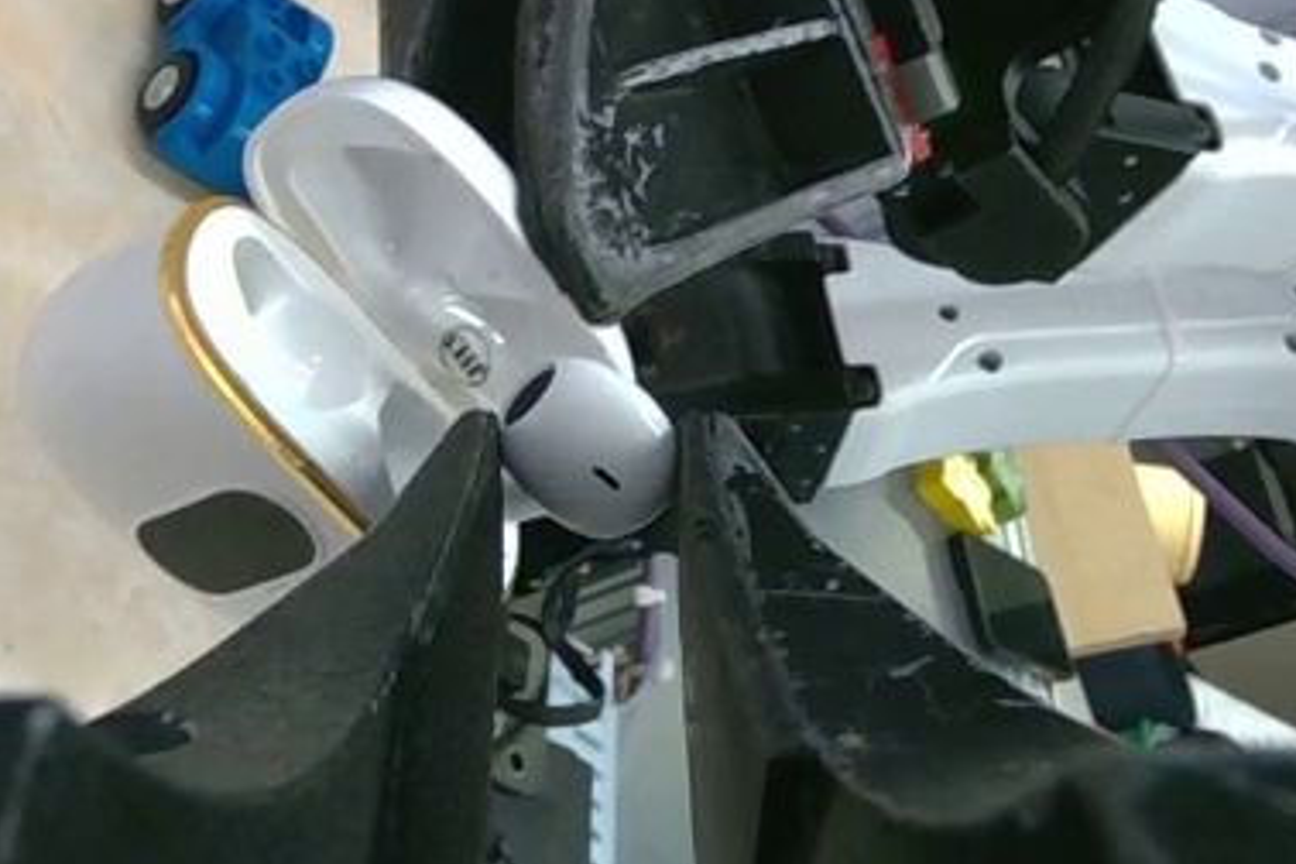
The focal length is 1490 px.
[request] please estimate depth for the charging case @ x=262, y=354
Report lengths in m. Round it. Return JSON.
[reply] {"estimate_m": 0.14}
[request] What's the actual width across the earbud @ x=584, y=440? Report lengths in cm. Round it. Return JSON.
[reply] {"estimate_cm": 2}
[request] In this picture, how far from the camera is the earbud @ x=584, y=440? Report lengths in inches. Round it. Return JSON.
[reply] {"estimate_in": 6}
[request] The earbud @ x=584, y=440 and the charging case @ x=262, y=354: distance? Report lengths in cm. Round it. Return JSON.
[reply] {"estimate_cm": 3}
